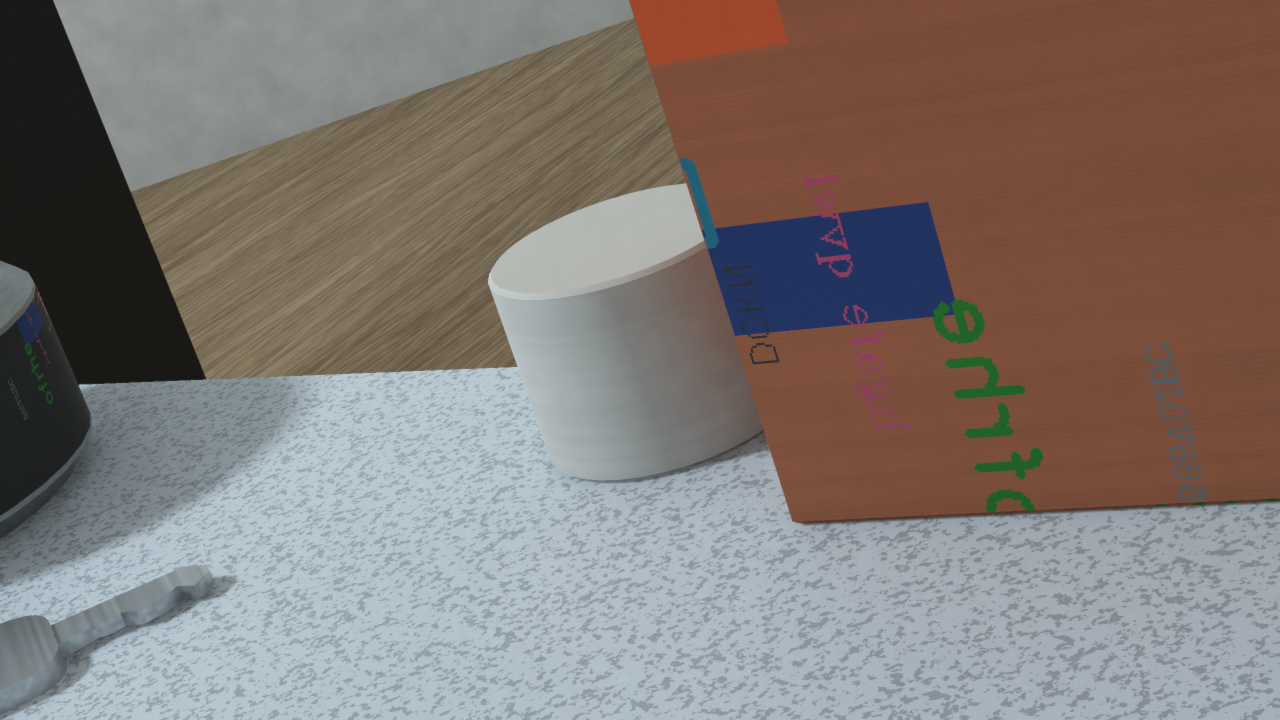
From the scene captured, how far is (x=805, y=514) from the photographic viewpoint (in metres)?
0.297

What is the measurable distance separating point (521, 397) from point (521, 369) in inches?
1.51

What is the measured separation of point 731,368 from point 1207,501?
0.076 meters

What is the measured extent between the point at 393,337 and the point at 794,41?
7.934 feet

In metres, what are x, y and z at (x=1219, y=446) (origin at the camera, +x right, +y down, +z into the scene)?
(0.066, 0.010, 0.266)

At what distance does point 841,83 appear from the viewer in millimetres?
267

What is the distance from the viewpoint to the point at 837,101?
0.879 feet

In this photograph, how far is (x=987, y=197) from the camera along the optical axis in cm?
26.5

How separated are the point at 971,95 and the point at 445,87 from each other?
3.515m

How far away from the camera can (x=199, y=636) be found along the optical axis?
0.324 meters

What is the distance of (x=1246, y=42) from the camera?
0.243 metres

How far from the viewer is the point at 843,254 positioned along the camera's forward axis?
0.277 m

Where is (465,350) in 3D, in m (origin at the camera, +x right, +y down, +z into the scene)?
(-0.190, -0.010, 2.551)

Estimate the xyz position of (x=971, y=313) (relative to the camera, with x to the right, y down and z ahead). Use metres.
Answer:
(0.039, -0.005, 0.273)

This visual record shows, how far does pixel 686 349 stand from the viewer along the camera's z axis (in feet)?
1.049

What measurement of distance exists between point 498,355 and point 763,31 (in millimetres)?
2243

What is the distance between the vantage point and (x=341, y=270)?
2974 millimetres

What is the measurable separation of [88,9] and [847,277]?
11.515 ft

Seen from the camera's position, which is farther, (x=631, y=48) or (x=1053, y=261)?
(x=631, y=48)

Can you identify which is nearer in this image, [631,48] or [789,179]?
[789,179]
